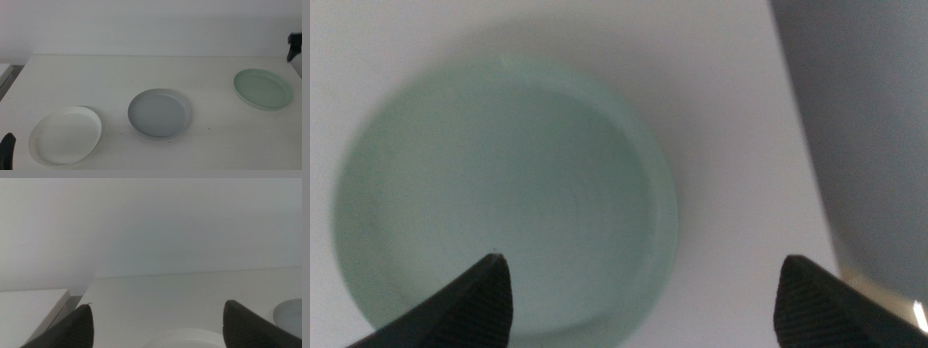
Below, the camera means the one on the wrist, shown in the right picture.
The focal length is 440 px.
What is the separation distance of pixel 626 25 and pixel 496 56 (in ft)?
0.250

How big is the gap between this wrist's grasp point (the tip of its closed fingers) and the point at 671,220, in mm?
137

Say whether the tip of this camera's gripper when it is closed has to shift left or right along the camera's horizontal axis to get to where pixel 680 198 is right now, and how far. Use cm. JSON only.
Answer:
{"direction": "right", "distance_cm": 2.9}

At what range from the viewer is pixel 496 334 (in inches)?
4.21

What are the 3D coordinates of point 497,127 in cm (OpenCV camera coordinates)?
(-7.0, -2.7, 25.3)

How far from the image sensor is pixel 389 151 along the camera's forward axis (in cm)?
25.4

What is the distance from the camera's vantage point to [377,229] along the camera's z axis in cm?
25.5

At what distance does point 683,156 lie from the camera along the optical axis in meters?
0.254

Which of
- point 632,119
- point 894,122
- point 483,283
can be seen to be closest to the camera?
point 483,283

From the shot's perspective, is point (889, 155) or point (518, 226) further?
point (889, 155)

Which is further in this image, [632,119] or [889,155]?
[889,155]

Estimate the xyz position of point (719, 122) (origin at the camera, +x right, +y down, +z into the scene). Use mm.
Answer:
(58, -29, 254)

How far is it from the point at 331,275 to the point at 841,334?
27.7cm

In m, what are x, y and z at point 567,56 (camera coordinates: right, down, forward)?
(-0.029, -0.067, 0.251)

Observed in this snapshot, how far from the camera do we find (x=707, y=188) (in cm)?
25.6

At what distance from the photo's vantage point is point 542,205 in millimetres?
256

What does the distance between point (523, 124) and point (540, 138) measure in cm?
1.3

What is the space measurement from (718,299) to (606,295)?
66 mm

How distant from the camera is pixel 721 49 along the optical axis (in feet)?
0.824

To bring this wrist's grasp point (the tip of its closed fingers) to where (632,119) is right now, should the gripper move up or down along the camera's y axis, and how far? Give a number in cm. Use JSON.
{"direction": "up", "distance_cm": 6.2}

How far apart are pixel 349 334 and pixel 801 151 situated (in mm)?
289

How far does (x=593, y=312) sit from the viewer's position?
260mm

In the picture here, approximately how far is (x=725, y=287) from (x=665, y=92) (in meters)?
0.121

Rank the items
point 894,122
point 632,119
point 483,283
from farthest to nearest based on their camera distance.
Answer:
point 894,122 → point 632,119 → point 483,283

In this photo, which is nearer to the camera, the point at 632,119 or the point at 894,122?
the point at 632,119

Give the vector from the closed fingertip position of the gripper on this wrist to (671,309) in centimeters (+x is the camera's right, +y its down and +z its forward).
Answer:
(2.5, 5.0, 14.3)

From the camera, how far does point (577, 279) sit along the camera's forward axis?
25.9cm
